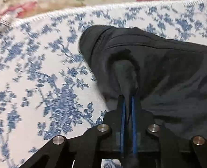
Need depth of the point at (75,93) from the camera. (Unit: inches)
The depth is 8.5 in.
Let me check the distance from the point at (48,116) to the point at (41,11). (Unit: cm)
Close to 34.3 cm.
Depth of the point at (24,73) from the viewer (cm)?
The camera is 24.1 cm from the point at (24,73).
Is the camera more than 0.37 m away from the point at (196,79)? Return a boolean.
false
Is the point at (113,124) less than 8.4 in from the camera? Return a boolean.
true
